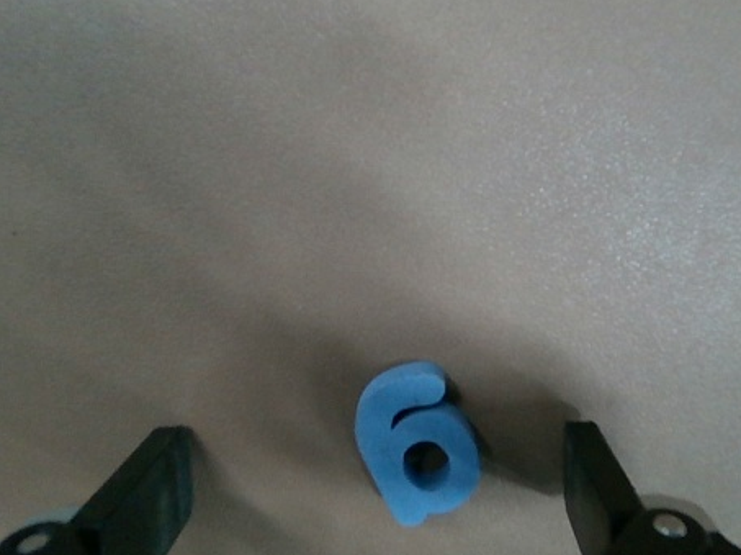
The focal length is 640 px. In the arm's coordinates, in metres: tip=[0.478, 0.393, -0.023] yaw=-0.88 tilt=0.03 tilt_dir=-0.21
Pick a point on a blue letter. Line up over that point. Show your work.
Blue letter: at (417, 446)
Where the gripper would land: (379, 432)
Gap right in the picture ~ 0.010 m
Gap up in the picture ~ 0.006 m (as if seen from straight overhead; perspective puts the point's pixel below the landing spot)
Picture right, in the arm's axes = (cos(yaw), sin(yaw)) = (cos(-0.88), sin(-0.88)) = (0.637, -0.771)
Picture up, in the arm's axes = (-sin(yaw), cos(yaw)) = (0.771, 0.637)
Move = gap right * picture right + gap up * picture up = 0.010 * (0.637, -0.771) + 0.006 * (0.771, 0.637) = (0.011, -0.004) m
Goal = tip + move = (0.478, 0.393) + (0.011, -0.004) = (0.489, 0.389) m
Length of the move = sqrt(0.011**2 + (-0.004)**2) = 0.012 m
Lined up already (within 0.02 m)? 0.012 < 0.02, so yes
